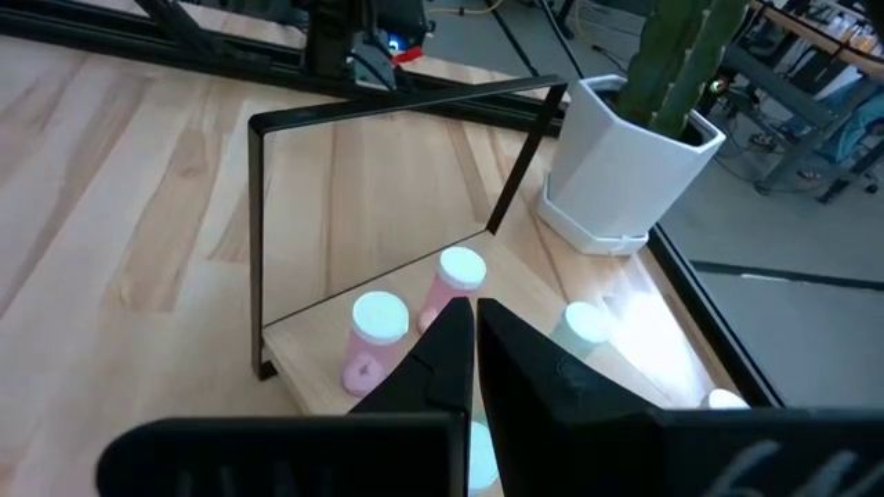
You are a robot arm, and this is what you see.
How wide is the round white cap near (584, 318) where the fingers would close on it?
About 27 mm, judging by the image.
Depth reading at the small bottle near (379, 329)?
The small bottle near (379, 329) sits about 203 mm away.
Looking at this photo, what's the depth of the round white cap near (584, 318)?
Its depth is about 241 mm.
